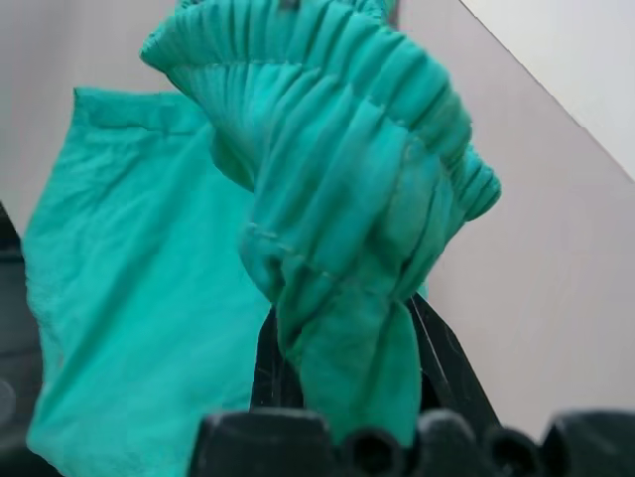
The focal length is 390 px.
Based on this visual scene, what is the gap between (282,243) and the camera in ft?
0.209

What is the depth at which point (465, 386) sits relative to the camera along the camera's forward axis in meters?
0.066

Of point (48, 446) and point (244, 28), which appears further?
point (48, 446)

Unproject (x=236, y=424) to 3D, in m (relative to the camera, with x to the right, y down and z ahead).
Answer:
(-0.010, 0.024, 0.051)

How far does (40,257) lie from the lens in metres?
0.253

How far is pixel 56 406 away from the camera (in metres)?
0.225

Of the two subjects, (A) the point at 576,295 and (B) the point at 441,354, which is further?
(A) the point at 576,295

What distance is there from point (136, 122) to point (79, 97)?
0.044m

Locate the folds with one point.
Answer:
[338,229]

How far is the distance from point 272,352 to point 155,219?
0.694 ft

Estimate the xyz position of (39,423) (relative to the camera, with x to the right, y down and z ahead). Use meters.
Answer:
(-0.159, 0.107, 0.224)

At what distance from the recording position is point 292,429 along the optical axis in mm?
51

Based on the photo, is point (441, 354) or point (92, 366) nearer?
point (441, 354)

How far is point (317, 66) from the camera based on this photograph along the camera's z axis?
0.067 m

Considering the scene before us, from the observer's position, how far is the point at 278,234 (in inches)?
2.52

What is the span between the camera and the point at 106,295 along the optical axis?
0.783ft

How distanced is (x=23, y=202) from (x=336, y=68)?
0.893ft

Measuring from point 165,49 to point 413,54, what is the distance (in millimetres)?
57
